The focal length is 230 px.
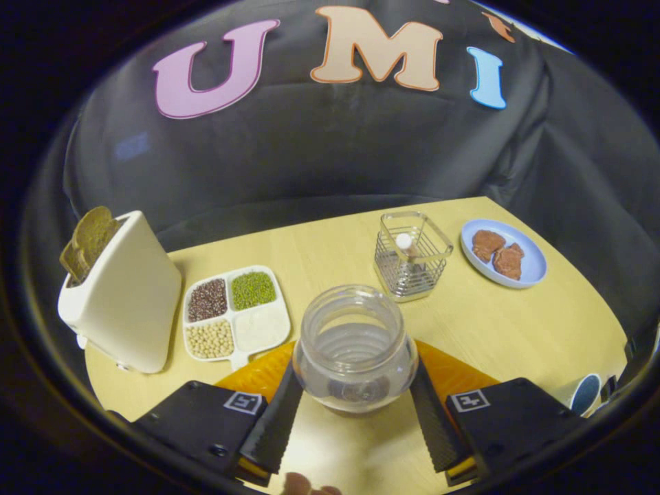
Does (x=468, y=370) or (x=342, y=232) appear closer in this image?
(x=468, y=370)

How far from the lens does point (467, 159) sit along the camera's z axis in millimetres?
564

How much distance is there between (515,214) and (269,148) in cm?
103.9

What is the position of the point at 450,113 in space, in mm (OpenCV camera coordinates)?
(315, -438, 455)

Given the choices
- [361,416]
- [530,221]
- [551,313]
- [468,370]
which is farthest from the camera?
[530,221]

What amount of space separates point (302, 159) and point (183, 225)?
0.347 m

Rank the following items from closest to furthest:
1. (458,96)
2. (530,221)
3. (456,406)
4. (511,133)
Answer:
(456,406) → (458,96) → (511,133) → (530,221)

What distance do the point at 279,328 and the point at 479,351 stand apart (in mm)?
259

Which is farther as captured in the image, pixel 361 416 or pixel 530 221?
pixel 530 221

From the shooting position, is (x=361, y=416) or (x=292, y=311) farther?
(x=292, y=311)

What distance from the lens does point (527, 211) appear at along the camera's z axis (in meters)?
0.721

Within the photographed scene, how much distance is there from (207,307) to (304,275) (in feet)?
0.516

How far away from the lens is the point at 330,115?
0.412 metres

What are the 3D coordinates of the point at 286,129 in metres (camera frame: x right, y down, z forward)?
(-0.102, -0.285, 0.413)

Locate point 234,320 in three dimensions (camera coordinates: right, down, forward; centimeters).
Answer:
(-12.6, 10.5, 26.0)

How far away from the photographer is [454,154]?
1.797ft

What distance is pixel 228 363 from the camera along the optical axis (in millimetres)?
222

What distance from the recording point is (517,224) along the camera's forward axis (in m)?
0.459

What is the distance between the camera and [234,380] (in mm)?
88

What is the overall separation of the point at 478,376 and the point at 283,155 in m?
0.518

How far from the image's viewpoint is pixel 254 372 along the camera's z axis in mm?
100

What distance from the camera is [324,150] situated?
0.471 m

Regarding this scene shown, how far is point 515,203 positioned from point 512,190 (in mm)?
98
